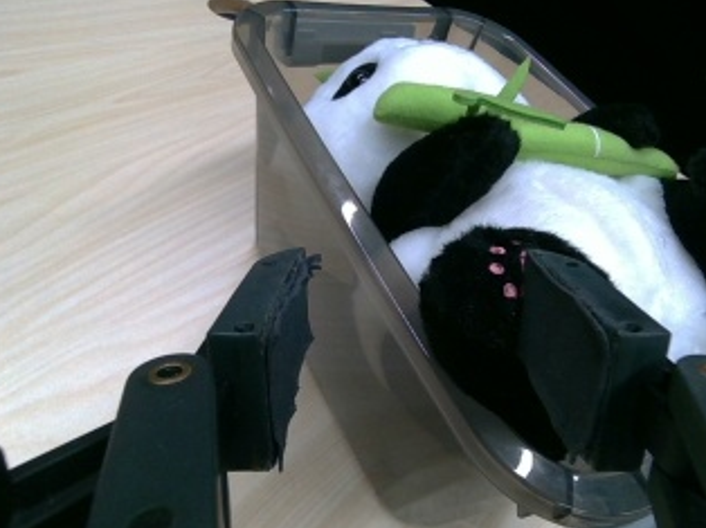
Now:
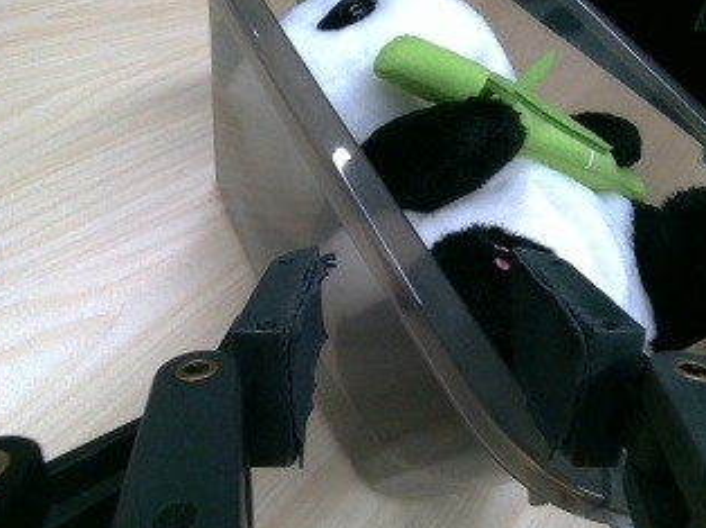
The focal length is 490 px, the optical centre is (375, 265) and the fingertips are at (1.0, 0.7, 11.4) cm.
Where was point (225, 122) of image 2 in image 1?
[269, 190]
